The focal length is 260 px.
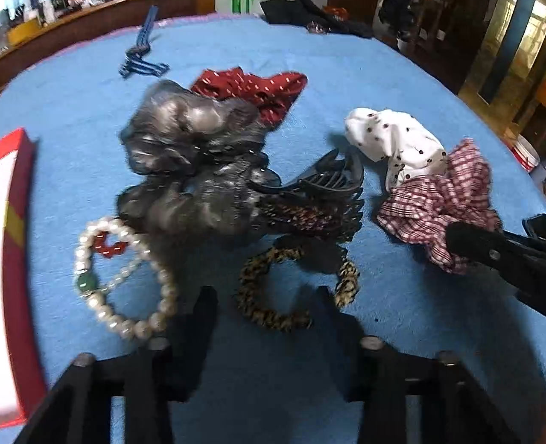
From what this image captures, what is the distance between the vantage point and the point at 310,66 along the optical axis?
0.31 meters

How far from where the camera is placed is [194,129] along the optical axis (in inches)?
5.29

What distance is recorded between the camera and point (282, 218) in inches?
5.14

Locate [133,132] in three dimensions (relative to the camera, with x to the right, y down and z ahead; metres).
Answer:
(-0.078, -0.051, 0.126)

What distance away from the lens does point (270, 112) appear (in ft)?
0.61

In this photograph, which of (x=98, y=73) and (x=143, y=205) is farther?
(x=98, y=73)

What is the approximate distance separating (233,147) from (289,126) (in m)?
0.09

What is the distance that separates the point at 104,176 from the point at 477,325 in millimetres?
294

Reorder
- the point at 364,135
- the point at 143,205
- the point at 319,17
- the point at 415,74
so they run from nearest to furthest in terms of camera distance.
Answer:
the point at 143,205 < the point at 364,135 < the point at 415,74 < the point at 319,17

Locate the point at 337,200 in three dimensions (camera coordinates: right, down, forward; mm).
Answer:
(33, -11, 130)

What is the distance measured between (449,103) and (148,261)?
443 mm

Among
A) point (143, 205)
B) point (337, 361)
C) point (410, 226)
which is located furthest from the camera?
point (410, 226)

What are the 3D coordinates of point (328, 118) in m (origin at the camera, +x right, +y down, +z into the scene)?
(0.054, -0.099, 0.234)

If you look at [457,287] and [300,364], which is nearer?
[300,364]

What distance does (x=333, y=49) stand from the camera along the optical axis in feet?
1.22

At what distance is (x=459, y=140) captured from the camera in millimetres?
252

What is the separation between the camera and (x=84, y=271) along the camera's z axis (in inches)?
4.74

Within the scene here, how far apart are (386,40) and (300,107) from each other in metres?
3.01

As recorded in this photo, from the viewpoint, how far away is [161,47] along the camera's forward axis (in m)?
0.33

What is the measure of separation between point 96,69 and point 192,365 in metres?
0.44

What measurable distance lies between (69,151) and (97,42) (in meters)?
0.43

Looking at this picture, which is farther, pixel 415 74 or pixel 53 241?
pixel 415 74

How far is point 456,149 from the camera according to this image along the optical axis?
0.13 meters
